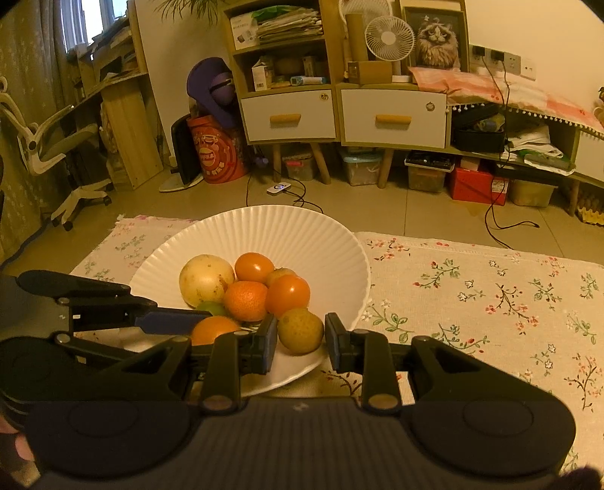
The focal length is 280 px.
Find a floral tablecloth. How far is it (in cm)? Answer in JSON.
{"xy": [472, 294], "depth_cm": 21.3}
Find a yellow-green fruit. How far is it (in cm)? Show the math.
Position in the image: (300, 330)
Edges: (300, 307), (300, 355)
Size in the image = 355 - 307 = 48 px
Actual size ≈ 2.7 cm
Distance = focal length × actual size / size in the image = 280 × 2.7 / 48 = 15.8 cm
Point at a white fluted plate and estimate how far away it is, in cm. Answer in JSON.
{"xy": [283, 230], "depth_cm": 27.9}
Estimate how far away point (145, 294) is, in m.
0.23
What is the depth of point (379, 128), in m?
0.86
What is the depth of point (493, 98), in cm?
63.0
